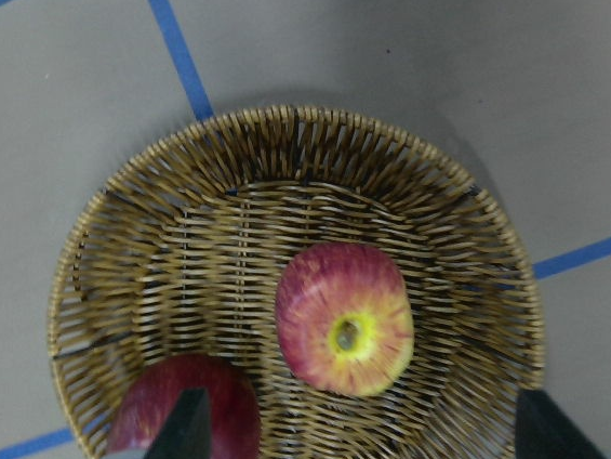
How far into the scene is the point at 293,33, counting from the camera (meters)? Looks like 0.250 m.
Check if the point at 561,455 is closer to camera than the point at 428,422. Yes
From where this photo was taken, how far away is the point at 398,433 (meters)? About 0.289 m from the camera.
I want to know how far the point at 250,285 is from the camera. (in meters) About 0.271 m.
